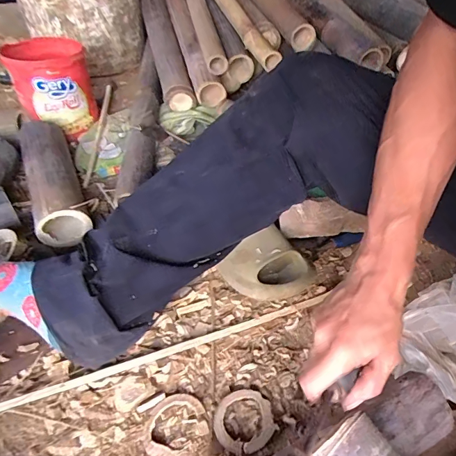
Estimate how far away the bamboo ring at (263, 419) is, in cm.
44.2
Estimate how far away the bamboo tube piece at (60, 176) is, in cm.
64.6
